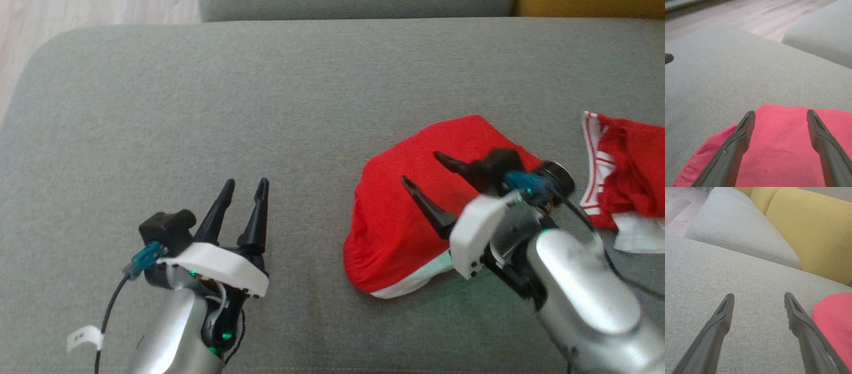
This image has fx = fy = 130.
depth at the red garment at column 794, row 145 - 17 cm.
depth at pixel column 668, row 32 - 157 cm.
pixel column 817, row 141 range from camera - 8 cm.
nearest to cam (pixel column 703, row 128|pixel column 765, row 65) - Pixel column 703, row 128.
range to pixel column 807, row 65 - 31 cm.
